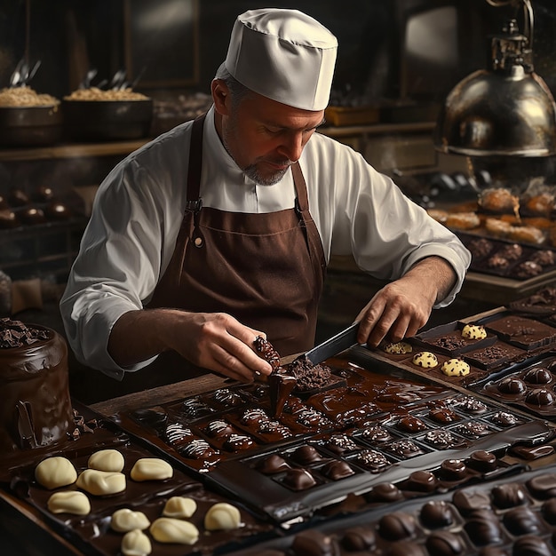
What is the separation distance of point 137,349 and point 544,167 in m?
3.97

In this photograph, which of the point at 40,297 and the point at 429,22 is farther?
the point at 429,22

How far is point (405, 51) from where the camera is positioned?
6.55m

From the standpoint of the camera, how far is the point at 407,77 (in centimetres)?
660

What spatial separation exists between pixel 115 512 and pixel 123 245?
118 cm

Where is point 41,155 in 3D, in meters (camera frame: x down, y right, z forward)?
(-0.61, -1.18, 4.64)

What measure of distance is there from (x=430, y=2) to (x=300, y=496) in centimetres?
531

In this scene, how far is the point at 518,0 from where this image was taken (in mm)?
3586

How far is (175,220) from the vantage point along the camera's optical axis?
9.94ft

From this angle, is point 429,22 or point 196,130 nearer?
point 196,130

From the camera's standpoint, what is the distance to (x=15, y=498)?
1.97m

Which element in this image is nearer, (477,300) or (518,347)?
(518,347)

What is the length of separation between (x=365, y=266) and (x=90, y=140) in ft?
6.29

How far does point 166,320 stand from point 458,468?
871 mm

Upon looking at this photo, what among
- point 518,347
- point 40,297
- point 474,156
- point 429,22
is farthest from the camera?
point 429,22

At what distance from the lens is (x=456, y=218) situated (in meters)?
4.84

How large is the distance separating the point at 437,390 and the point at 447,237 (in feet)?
3.04

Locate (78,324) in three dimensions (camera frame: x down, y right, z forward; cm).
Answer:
(14, -58, 269)

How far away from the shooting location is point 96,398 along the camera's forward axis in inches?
168

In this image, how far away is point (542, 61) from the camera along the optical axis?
19.6 ft

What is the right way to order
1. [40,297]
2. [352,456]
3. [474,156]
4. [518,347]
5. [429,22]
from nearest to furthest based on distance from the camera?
[352,456], [518,347], [474,156], [40,297], [429,22]

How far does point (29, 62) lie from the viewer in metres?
4.96

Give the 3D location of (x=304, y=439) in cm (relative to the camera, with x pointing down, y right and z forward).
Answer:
(39, 6, 227)
